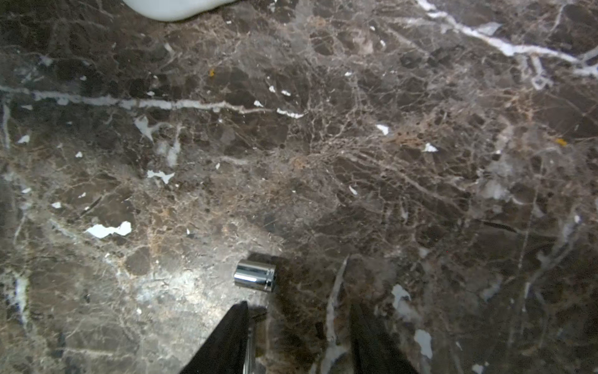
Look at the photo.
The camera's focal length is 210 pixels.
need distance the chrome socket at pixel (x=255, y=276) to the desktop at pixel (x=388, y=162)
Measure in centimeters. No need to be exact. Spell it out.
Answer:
ten centimetres
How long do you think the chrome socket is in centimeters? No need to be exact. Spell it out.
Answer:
two centimetres
